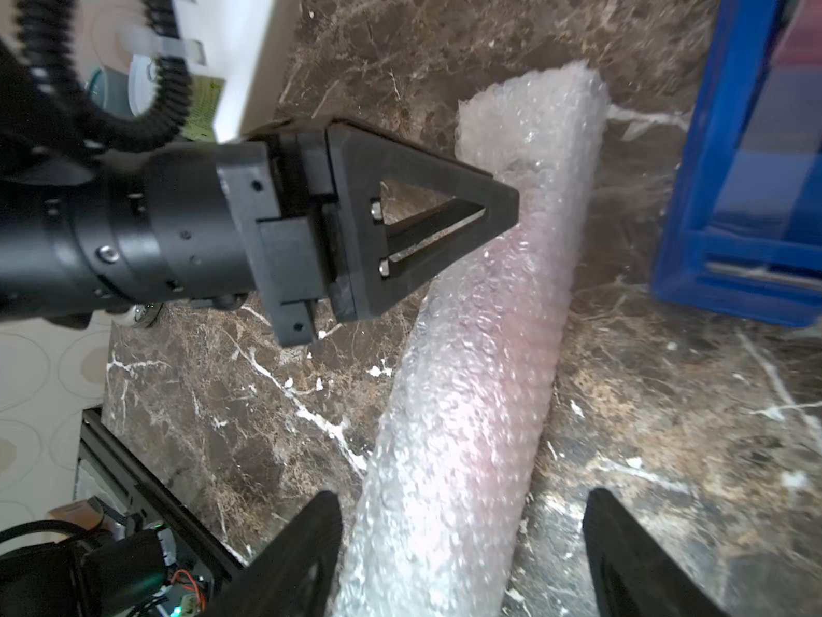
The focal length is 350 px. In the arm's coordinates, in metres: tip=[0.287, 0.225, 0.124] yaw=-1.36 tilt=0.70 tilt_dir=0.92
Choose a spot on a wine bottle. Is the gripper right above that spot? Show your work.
Wine bottle: at (510, 280)
Going straight down, the gripper lands at: (565, 416)
Offset right in the image: about -0.013 m
Offset up in the image: about 0.066 m
Image right, in the arm's axes = (cos(yaw), sin(yaw)) = (cos(-1.36), sin(-1.36)) = (0.209, -0.978)
Image up, in the arm's axes = (-sin(yaw), cos(yaw)) = (0.978, 0.209)
Move = offset right * image right + offset up * image up = -0.013 * (0.209, -0.978) + 0.066 * (0.978, 0.209) = (0.062, 0.027) m
New position = tip + move = (0.287, 0.225) + (0.062, 0.027) = (0.349, 0.252) m
Length of the move = sqrt(0.062^2 + 0.027^2) = 0.068 m
Lined up (within 0.02 m)? 0.068 >= 0.02, so no
